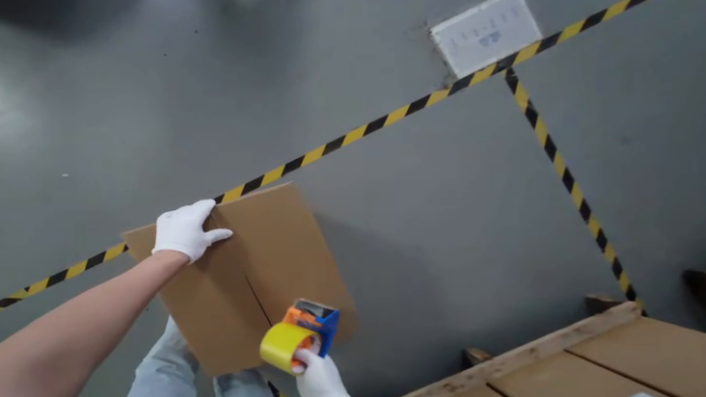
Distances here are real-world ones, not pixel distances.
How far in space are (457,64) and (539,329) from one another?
141.9 cm

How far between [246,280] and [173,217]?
0.205 meters

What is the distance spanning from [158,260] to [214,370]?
15.24 inches

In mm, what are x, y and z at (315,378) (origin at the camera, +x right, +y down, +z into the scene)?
(-43, 343, 399)

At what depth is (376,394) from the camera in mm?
1119

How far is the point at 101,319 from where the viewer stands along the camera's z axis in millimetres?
232

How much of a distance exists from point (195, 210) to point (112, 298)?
24.3 centimetres

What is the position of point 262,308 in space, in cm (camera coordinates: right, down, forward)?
(-16.1, 27.6, 52.6)

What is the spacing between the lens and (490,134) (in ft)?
4.292

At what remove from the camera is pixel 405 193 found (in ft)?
3.889

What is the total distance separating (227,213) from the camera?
19.90 inches

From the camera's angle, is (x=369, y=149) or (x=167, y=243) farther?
(x=369, y=149)

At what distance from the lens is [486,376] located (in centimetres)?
127.1

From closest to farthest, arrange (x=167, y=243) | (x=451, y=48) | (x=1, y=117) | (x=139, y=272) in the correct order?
1. (x=139, y=272)
2. (x=167, y=243)
3. (x=1, y=117)
4. (x=451, y=48)

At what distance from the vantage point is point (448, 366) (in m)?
1.305

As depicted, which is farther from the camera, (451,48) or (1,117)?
(451,48)

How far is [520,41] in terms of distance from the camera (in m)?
1.306

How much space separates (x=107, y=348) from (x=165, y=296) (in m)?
0.274

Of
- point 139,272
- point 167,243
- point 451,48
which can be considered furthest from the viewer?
point 451,48

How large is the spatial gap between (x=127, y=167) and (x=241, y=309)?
710 mm

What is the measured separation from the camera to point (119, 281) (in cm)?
29.3

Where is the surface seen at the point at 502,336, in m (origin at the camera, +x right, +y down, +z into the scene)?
(0.596, 0.773, 1.445)
